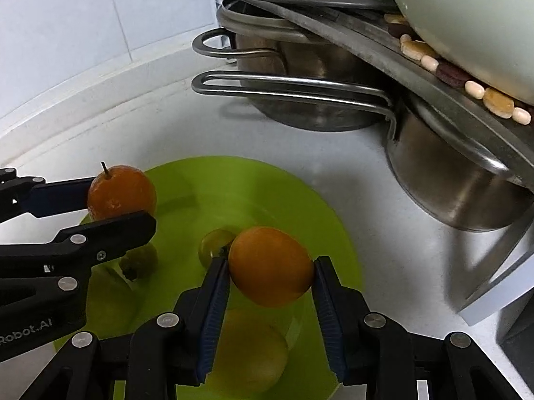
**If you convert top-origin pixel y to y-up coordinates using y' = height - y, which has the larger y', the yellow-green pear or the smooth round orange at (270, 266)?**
the smooth round orange

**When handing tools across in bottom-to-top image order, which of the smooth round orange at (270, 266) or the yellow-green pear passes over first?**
the yellow-green pear

